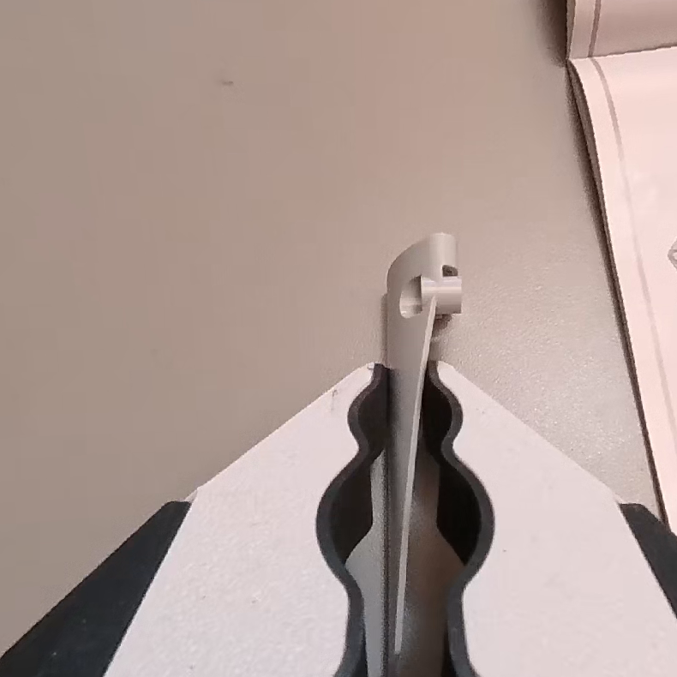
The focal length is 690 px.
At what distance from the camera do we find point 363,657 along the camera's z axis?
72 mm

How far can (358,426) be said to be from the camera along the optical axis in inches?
4.46

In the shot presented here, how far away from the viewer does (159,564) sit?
0.084 metres

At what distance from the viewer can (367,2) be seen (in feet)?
0.654

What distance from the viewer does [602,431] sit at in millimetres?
144

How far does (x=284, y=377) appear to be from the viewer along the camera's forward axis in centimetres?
15.9

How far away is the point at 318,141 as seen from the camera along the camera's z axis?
0.184 metres
